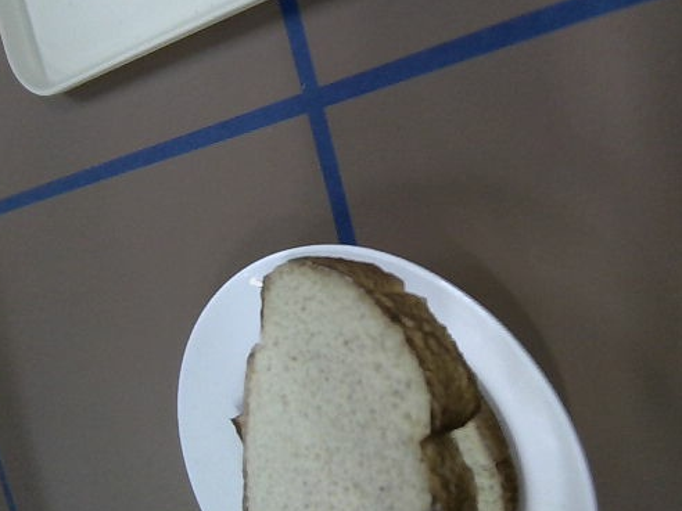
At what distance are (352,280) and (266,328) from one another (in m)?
0.04

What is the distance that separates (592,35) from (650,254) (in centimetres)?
8.9

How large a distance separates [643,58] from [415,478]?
0.18 m

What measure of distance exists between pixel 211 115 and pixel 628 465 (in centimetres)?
27.0

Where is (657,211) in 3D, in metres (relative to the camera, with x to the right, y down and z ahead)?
(0.123, -0.017, 0.242)

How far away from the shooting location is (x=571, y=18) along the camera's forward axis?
24.6 centimetres

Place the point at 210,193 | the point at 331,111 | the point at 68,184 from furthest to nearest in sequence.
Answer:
1. the point at 68,184
2. the point at 210,193
3. the point at 331,111

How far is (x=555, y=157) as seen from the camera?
0.852ft

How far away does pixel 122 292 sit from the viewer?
422mm

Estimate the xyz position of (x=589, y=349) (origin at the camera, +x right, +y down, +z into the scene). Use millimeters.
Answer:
(106, 40, 266)

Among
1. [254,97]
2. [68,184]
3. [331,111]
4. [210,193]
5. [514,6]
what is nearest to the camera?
[514,6]

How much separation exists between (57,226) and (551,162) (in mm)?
334

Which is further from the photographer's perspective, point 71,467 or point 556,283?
point 71,467

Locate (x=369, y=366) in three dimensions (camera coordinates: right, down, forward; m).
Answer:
(0.007, 0.027, 0.153)

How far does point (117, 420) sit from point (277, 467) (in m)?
0.31

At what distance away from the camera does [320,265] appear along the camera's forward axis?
0.559ft

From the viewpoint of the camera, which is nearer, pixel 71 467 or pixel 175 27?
pixel 175 27

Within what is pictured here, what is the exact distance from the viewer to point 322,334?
0.17 m

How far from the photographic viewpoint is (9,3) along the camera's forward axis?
42.0 cm

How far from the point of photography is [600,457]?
27.2cm

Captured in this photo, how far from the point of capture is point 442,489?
0.450ft

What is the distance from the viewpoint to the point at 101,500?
0.48m

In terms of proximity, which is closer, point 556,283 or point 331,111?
point 556,283
